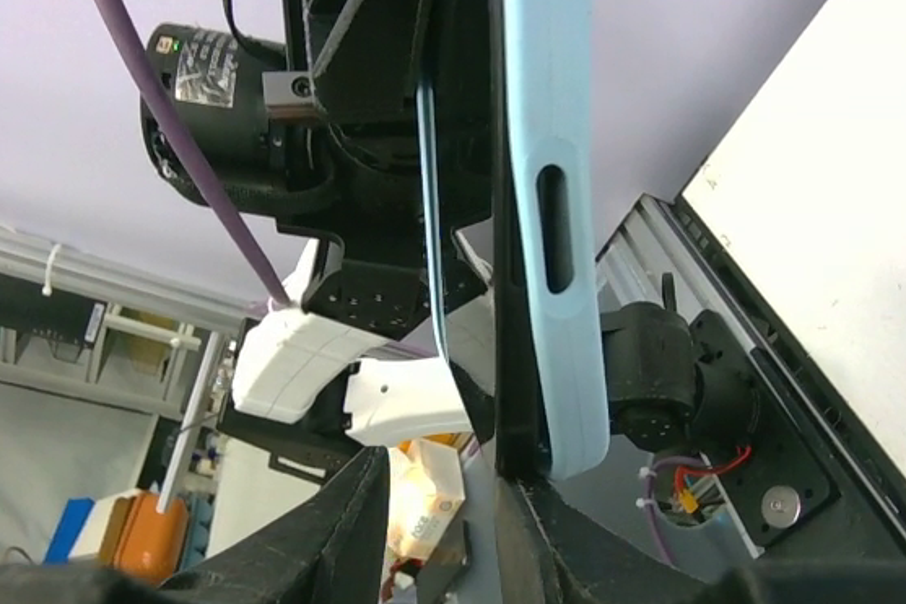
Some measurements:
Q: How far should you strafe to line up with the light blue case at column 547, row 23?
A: right 1.5 cm
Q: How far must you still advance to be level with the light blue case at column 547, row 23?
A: 0.7 cm
